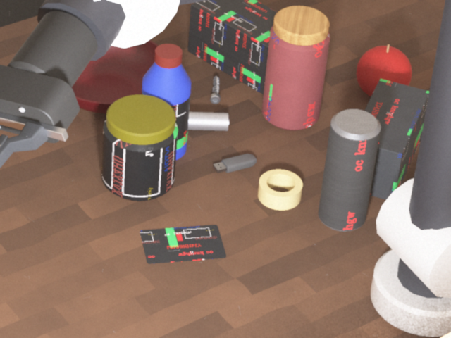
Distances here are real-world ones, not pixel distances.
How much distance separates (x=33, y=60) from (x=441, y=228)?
494 millimetres

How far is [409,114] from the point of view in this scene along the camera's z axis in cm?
185.4

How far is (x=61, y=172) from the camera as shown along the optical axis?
72.30 inches

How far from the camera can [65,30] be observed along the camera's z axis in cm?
133.1

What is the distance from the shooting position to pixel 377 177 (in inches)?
71.84

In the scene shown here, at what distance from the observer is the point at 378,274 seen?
168.9 centimetres

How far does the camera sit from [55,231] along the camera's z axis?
69.22 inches

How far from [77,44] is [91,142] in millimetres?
557

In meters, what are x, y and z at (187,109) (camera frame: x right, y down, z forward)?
(-0.042, -0.067, 1.839)

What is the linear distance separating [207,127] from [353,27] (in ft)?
1.011

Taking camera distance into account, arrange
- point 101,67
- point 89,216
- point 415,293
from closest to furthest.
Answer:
point 415,293, point 89,216, point 101,67

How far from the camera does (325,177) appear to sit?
176.4cm

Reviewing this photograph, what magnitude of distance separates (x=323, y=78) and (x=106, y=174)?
28.8 centimetres

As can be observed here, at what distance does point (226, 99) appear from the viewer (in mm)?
1968

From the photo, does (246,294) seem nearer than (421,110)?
Yes

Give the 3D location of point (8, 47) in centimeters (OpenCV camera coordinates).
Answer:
(-26.8, -15.0, 202.0)

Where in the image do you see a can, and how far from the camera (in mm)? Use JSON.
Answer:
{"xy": [349, 170], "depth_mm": 1733}

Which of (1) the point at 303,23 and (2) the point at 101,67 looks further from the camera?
(2) the point at 101,67
